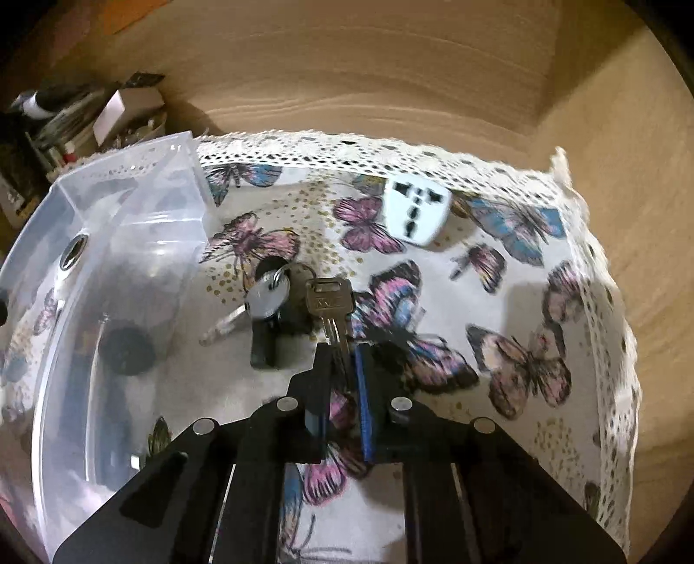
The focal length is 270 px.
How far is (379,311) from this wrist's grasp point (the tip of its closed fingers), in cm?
3.1

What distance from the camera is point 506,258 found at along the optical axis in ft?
0.477

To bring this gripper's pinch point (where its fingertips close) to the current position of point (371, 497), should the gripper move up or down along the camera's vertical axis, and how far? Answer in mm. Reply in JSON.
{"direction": "down", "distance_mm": 46}

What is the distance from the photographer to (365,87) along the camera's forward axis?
197mm

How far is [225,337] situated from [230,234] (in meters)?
0.067

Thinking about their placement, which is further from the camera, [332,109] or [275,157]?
[332,109]

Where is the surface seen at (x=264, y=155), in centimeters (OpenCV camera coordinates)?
(-5.9, -10.4, 18.7)

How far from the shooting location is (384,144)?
17.6 centimetres

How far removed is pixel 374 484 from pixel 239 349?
8.4 centimetres

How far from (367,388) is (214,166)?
0.198 meters

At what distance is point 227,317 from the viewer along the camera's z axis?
4.97 inches

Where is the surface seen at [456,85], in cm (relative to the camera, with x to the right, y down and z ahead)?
(10.5, -18.3, 17.5)

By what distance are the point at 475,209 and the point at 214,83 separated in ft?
0.918

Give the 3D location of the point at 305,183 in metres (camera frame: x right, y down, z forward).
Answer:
(-0.024, -0.073, 0.176)

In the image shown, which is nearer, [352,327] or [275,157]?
[352,327]

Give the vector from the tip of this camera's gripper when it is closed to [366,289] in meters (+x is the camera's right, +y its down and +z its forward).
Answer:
(0.012, -0.036, 0.006)

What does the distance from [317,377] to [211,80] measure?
0.979ft

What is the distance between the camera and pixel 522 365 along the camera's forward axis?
4.33 inches

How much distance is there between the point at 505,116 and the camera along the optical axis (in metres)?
0.183

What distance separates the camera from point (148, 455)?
0.279ft

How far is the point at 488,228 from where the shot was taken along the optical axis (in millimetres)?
158

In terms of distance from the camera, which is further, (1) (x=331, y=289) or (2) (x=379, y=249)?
(2) (x=379, y=249)

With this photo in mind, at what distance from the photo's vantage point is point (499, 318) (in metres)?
0.125

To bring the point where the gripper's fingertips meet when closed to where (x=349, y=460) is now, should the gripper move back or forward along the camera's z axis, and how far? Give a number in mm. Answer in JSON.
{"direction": "back", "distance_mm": 37}

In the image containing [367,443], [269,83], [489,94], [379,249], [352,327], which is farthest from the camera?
[269,83]

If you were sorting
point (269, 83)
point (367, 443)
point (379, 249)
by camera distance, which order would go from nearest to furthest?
point (367, 443) < point (379, 249) < point (269, 83)

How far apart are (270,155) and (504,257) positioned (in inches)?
7.21
